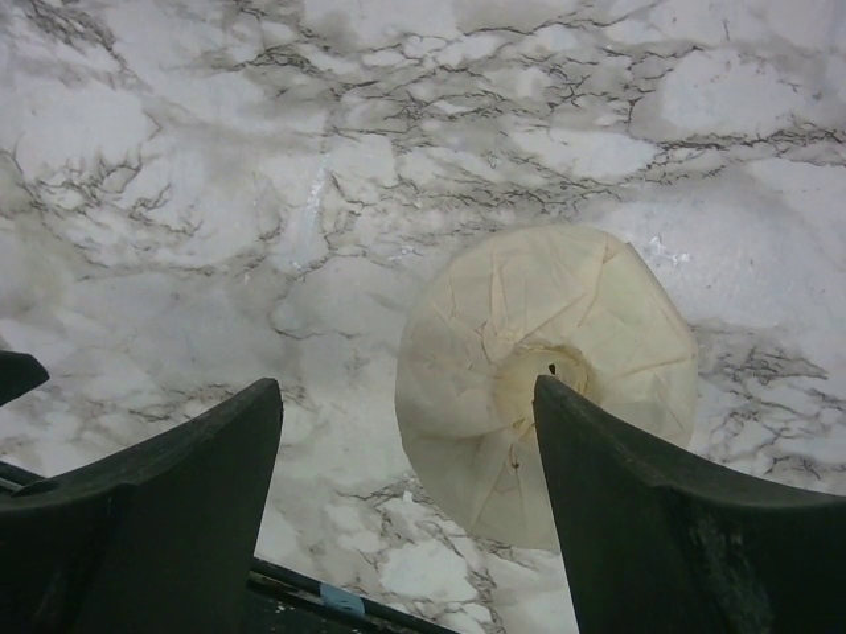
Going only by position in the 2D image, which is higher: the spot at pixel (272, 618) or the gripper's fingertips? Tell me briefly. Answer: The gripper's fingertips are higher in the 2D image.
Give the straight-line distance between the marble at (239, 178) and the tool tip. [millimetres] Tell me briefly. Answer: Right now, the marble at (239, 178) is 225mm from the gripper tips.
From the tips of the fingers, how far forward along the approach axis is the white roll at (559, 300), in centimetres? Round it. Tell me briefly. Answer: To be level with the white roll at (559, 300), the gripper must still advance 4cm.
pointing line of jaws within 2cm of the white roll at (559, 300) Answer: No
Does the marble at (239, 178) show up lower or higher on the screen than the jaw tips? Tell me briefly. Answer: In the photo, the marble at (239, 178) appears higher than the jaw tips.
